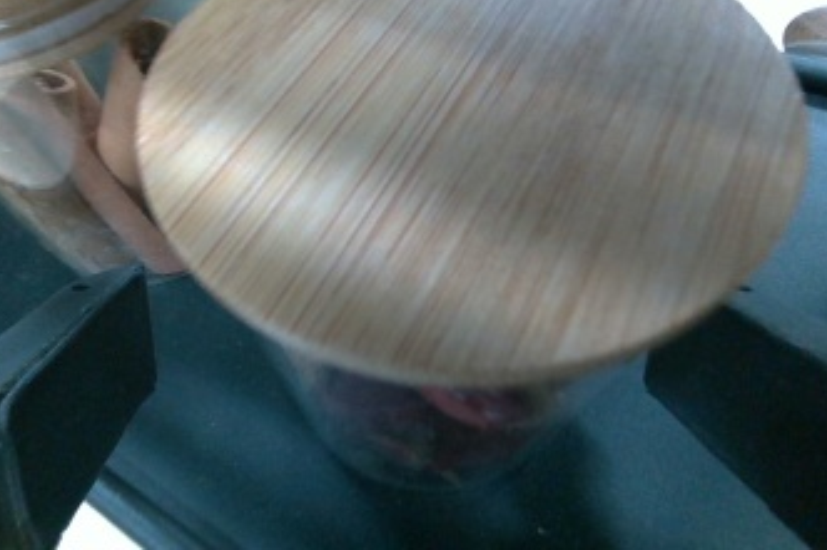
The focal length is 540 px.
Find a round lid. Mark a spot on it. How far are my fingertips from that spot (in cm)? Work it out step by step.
Where the fingertips would meet: pixel (393, 282), depth ≈ 11.2 cm
Round lid: pixel (474, 143), depth ≈ 5.3 cm
Forward = object depth − fingertip depth = 5.3 − 11.2 = -5.9 cm
Right of the fingertips ≈ 0.3 cm
Down from the fingertips ≈ -1.7 cm
Total distance = √(forward² + right² + down²) = √((-5.9)² + 0.3² + (-1.7)²) = 6.1 cm
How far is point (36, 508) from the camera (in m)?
0.062
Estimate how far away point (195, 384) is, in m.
0.132
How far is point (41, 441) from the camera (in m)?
0.063
